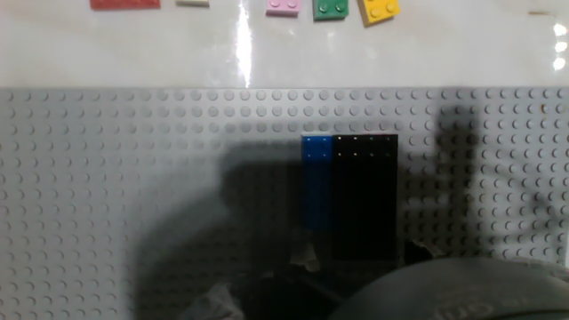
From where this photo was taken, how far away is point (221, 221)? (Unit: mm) 208mm or so.
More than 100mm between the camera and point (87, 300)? yes
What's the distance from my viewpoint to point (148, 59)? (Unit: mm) Looks like 197mm.
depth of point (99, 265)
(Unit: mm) It's 206mm away.
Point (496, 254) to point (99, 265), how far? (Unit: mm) The distance is about 210mm.
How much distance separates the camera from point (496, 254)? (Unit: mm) It's 221mm away.
